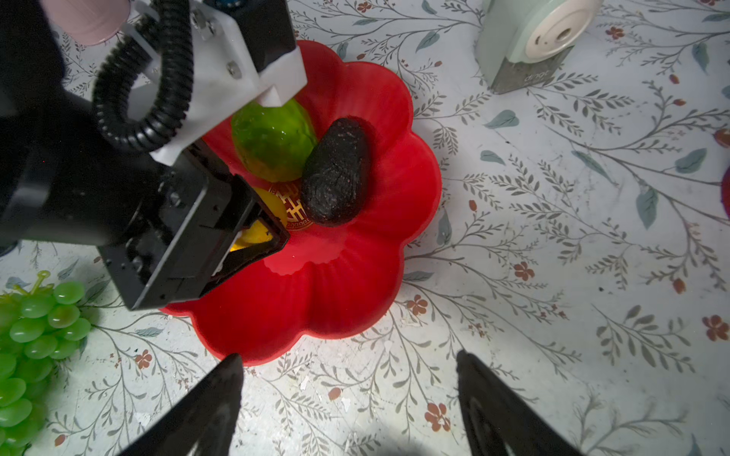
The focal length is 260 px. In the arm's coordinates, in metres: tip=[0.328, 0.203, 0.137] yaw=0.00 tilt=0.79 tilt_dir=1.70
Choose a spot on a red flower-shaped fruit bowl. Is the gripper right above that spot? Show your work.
Red flower-shaped fruit bowl: pixel (336, 296)
Going straight down, the gripper lands at: (368, 336)
Gap right in the image: about -0.023 m
Gap up in the image: about 0.029 m
Image right, in the arm's axes = (cos(yaw), sin(yaw)) = (cos(0.00), sin(0.00)) = (1.000, 0.000)
Image up, in the arm's axes = (-sin(yaw), cos(yaw)) = (0.000, 1.000)
Move = gap right * image right + gap up * image up = -0.023 * (1.000, 0.000) + 0.029 * (0.000, 1.000) = (-0.023, 0.029) m
Goal = tip + move = (0.328, 0.203) + (-0.023, 0.029) = (0.305, 0.232) m
Distance to move = sqrt((-0.023)^2 + 0.029^2) = 0.037 m
Lined up (within 0.02 m)? 0.037 >= 0.02, so no
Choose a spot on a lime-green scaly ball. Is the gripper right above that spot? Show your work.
Lime-green scaly ball: pixel (272, 138)
Going straight down, the gripper lands at: (368, 336)
Gap right in the image: about -0.067 m
Gap up in the image: about 0.138 m
Image right, in the arm's axes = (cos(yaw), sin(yaw)) = (cos(0.00), sin(0.00)) = (1.000, 0.000)
Image up, in the arm's axes = (-sin(yaw), cos(yaw)) = (0.000, 1.000)
Move = gap right * image right + gap up * image up = -0.067 * (1.000, 0.000) + 0.138 * (0.000, 1.000) = (-0.067, 0.138) m
Goal = tip + move = (0.328, 0.203) + (-0.067, 0.138) = (0.261, 0.341) m
Distance to move = sqrt((-0.067)^2 + 0.138^2) = 0.153 m
Lined up (within 0.02 m)? 0.153 >= 0.02, so no
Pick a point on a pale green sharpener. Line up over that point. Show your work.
Pale green sharpener: pixel (533, 40)
Going straight down, the gripper lands at: (368, 336)
Gap right in the image: about 0.133 m
Gap up in the image: about 0.199 m
Image right, in the arm's axes = (cos(yaw), sin(yaw)) = (cos(0.00), sin(0.00)) = (1.000, 0.000)
Image up, in the arm's axes = (-sin(yaw), cos(yaw)) = (0.000, 1.000)
Move = gap right * image right + gap up * image up = 0.133 * (1.000, 0.000) + 0.199 * (0.000, 1.000) = (0.133, 0.199) m
Goal = tip + move = (0.328, 0.203) + (0.133, 0.199) = (0.461, 0.402) m
Distance to move = sqrt(0.133^2 + 0.199^2) = 0.239 m
Lined up before the move (within 0.02 m)? 0.239 >= 0.02, so no
